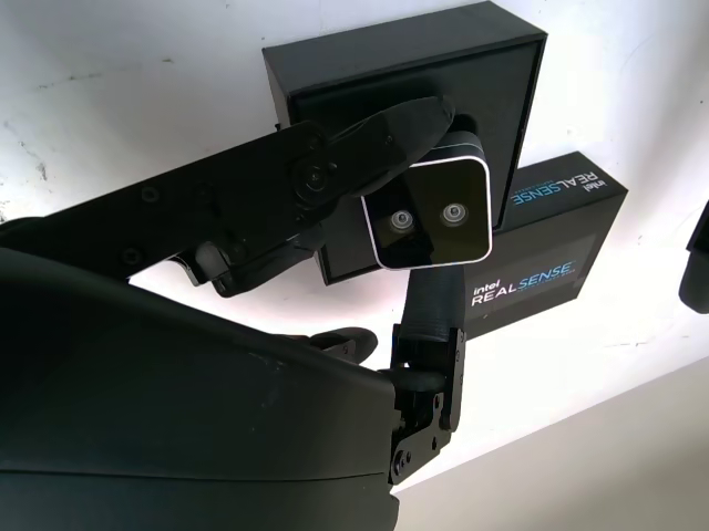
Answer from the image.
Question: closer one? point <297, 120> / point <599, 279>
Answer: Point <297, 120>

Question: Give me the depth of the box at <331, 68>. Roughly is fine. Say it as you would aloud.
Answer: Thirteen centimetres

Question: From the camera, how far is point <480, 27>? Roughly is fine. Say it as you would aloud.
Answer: Fourteen centimetres

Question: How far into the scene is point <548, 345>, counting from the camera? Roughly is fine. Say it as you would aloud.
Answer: Forty-four centimetres

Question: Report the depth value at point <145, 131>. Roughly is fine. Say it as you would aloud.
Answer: Fifteen centimetres

